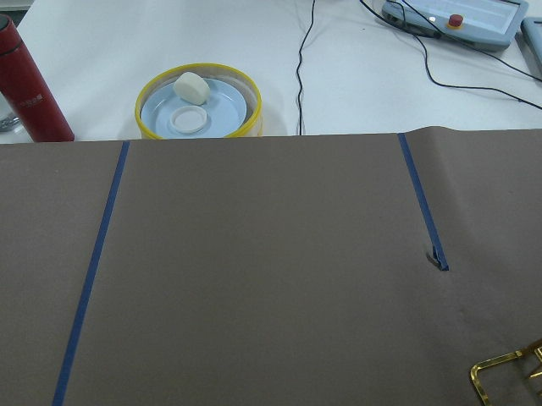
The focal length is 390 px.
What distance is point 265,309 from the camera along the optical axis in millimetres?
425

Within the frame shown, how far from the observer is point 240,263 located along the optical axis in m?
0.458

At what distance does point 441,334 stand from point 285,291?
0.550 ft

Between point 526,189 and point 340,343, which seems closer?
point 340,343

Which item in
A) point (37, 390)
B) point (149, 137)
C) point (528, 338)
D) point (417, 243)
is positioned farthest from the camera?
point (149, 137)

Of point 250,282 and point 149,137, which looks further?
point 149,137

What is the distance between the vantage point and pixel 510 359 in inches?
15.39

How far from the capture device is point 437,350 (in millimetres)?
398

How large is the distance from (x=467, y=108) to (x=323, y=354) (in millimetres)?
614

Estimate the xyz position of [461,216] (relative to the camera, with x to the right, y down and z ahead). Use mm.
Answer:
(238, 15, 493)

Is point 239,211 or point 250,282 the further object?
point 239,211

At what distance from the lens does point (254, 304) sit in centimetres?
42.9

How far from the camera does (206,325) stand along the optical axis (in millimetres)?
415

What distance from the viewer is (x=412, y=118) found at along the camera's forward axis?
0.761 m

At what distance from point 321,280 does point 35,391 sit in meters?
0.308

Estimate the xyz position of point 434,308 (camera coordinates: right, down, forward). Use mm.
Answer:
(176, 112, 424)

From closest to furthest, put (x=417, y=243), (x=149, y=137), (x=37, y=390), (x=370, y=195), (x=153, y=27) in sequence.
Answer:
1. (x=37, y=390)
2. (x=417, y=243)
3. (x=370, y=195)
4. (x=149, y=137)
5. (x=153, y=27)

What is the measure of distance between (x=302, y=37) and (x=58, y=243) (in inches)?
27.88

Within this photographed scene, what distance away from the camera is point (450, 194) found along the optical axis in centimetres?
51.3

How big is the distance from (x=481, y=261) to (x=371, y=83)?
19.30 inches

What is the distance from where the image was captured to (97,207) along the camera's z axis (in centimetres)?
50.5

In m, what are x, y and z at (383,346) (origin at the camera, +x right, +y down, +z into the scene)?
(0.114, 0.145, 0.401)

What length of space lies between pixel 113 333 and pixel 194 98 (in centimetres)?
44.3
